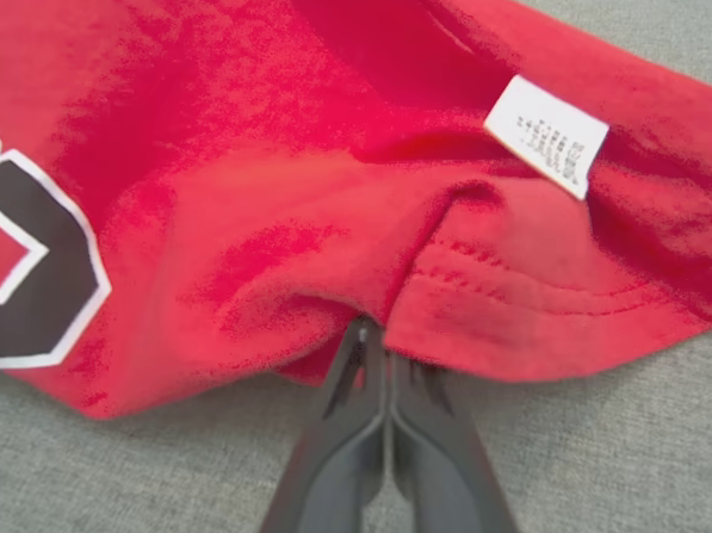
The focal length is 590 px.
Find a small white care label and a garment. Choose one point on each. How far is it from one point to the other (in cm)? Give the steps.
Small white care label: pixel (543, 129), depth ≈ 13.8 cm
Garment: pixel (66, 129), depth ≈ 14.6 cm
Difference in the image plane ≈ 11.7 cm
Depth difference = 14.6 − 13.8 = 0.8 cm
Distance = √(difference in the image plane² + depth difference²) = √(11.7² + 0.8²) = 11.7 cm
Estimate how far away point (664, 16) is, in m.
0.273
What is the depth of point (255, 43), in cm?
16.6
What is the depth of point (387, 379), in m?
0.089
